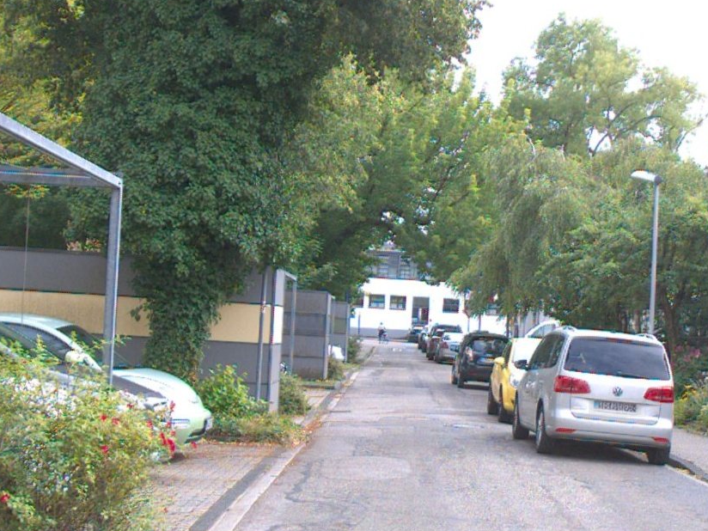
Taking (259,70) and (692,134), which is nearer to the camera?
(259,70)

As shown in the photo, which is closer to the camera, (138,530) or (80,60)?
(138,530)

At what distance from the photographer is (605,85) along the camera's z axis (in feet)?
254

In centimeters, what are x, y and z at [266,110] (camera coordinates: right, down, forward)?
(-114, -195, 1848)

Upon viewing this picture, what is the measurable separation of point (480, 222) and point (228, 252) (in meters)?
36.2

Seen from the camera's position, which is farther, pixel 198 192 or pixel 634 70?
pixel 634 70

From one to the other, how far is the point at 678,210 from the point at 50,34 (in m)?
14.1

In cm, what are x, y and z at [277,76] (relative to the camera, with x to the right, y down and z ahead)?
(-97, -232, 1803)

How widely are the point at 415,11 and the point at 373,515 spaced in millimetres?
8769

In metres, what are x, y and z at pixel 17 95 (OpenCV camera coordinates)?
(-5.58, -2.68, 23.52)

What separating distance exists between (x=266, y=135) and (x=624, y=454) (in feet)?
21.5

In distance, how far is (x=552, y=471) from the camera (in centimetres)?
1580

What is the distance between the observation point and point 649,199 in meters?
33.4

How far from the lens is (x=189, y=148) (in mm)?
18014

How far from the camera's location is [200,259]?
1836cm

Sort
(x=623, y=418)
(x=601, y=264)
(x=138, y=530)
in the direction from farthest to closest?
(x=601, y=264) > (x=623, y=418) > (x=138, y=530)

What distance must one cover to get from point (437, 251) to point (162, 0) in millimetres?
38264

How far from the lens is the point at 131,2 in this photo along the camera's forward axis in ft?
65.8

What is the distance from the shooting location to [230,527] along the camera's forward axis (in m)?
10.6

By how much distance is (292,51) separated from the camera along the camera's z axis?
59.9 ft

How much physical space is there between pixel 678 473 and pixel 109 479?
10292 millimetres

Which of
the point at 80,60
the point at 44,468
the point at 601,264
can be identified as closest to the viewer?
the point at 44,468

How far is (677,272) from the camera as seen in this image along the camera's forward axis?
94.5 feet
